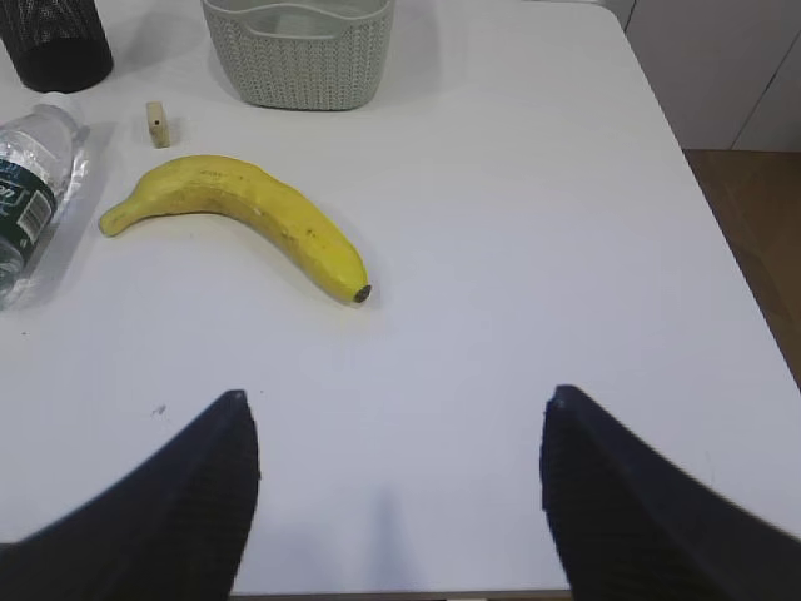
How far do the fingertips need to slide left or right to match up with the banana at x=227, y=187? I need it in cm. 11.1 cm left
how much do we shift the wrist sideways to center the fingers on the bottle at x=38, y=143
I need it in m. 0.237 m left
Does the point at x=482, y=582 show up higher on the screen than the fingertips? No
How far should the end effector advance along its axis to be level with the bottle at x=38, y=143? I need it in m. Approx. 0.326 m
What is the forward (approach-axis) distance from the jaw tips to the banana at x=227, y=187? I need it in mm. Approx. 314 mm
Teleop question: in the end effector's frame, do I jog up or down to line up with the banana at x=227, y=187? Down
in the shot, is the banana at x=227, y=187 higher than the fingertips Yes
